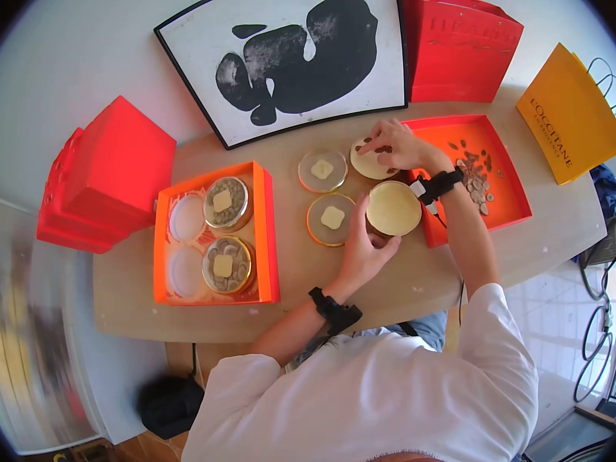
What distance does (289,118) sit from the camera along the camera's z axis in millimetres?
530

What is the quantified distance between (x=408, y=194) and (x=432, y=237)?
9.6 cm

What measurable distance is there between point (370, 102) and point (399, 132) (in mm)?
172

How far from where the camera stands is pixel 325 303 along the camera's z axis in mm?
395

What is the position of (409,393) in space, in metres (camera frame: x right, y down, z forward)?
(0.114, 0.180, 0.201)

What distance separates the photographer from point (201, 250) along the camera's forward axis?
19.08 inches

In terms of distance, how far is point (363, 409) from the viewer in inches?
7.42

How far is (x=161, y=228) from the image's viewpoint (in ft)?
1.638

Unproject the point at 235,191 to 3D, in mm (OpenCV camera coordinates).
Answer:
(-149, -83, 467)

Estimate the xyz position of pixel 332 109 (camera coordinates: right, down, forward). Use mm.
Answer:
(60, -297, 522)

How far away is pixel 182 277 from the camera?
0.496 m

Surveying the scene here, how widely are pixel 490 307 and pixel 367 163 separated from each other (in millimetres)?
362

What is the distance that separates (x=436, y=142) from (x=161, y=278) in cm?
74.1

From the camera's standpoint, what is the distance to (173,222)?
52.7cm

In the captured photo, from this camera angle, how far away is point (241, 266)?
0.429 meters

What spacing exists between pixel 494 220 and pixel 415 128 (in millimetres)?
297

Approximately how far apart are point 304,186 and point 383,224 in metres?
0.193

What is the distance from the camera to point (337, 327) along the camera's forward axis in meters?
0.415
